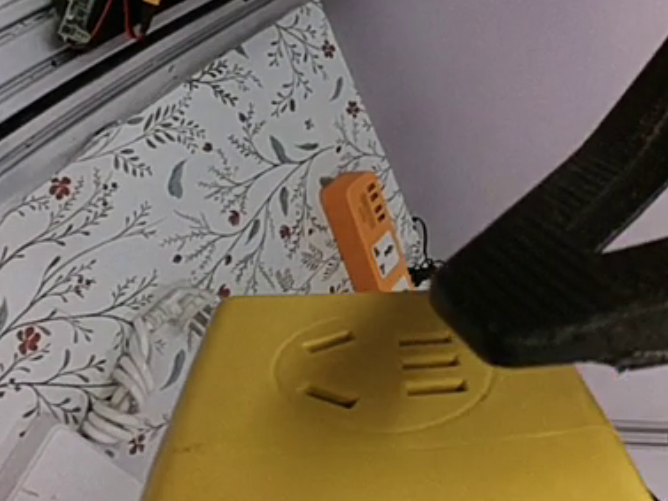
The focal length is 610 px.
camera-to-pixel 209,400 distance: 3.1 inches
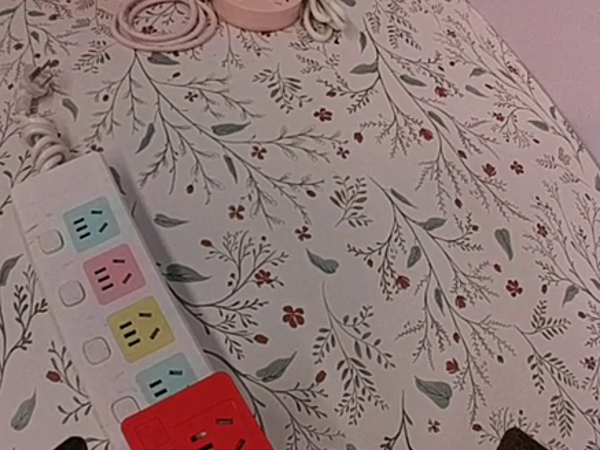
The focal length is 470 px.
camera-to-pixel 466,235 distance: 15.7 inches
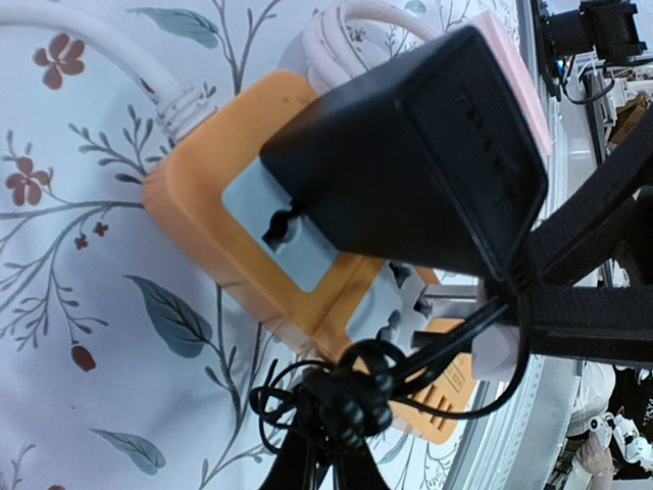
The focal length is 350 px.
camera-to-pixel 101,89 distance: 3.1 inches
